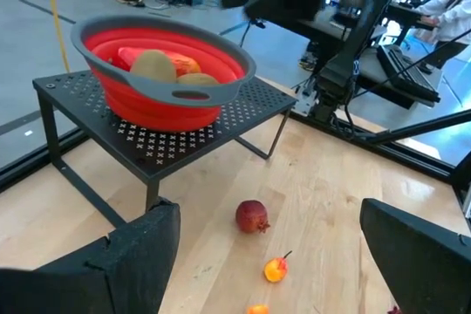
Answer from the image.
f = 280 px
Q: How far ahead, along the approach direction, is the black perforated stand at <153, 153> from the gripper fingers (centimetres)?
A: 18.2 centimetres
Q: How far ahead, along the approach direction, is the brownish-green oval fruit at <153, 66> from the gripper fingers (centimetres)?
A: 21.3 centimetres
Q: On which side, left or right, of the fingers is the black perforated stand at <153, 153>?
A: Left
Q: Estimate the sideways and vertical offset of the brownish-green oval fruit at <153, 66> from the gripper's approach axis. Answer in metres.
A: Left: 0.106 metres; up: 0.046 metres
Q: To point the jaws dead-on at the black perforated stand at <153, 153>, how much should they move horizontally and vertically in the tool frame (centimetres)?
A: Left: 10.6 centimetres; down: 3.9 centimetres
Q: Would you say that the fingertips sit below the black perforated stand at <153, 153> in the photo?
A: Yes
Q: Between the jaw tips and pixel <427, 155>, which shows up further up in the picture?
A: Pixel <427, 155>
